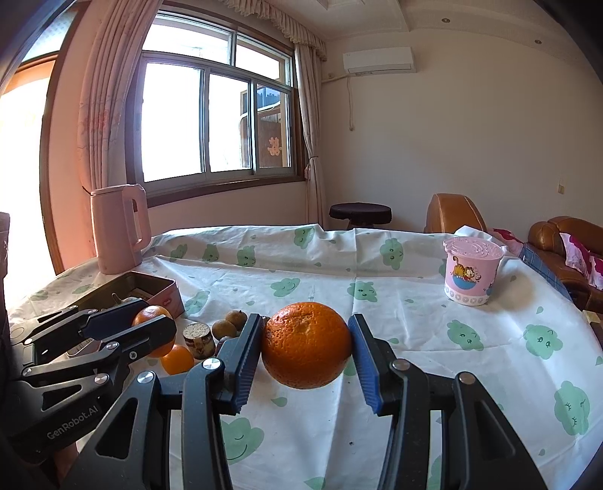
I'd like the distance from the camera to the surface at (181, 372).

0.18 meters

For this image, determine the depth of the surface at (177, 219).

1.29 meters

is the surface at (220, 134) further away than 1 meter from cam

Yes

For this image, is the camera closer to the surface at (182, 168) or not, when compared with the surface at (316, 207)?

Yes

Please verify whether the lens is less than 0.2 meters from the surface at (410, 251).

No

depth from camera for the surface at (338, 329)

0.10 meters

how far away is the surface at (177, 219) from the surface at (338, 329)

1.47 meters

